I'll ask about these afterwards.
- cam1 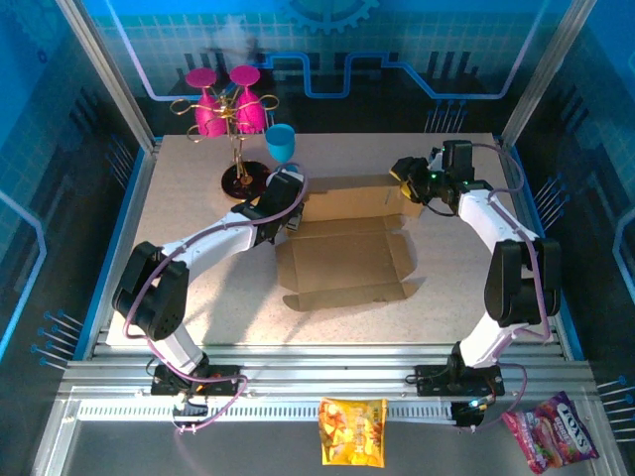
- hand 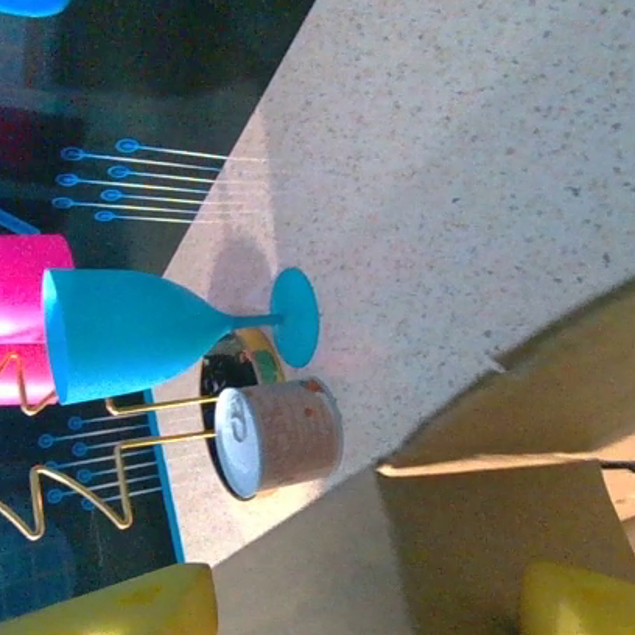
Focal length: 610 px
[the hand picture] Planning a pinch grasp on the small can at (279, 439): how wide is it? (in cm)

roughly 7.0cm

